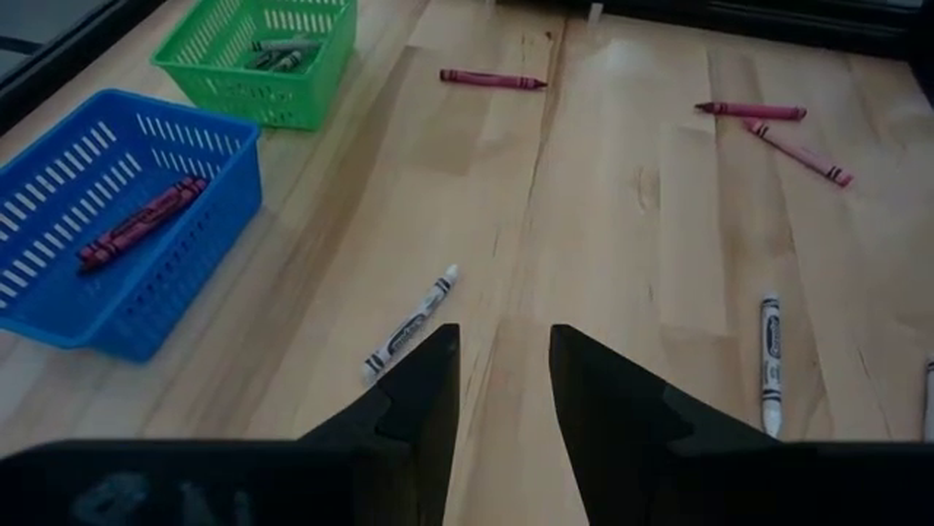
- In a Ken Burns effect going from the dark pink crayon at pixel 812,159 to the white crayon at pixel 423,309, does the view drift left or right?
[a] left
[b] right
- [a]
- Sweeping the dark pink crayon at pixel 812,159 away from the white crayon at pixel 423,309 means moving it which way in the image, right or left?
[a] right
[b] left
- [a]
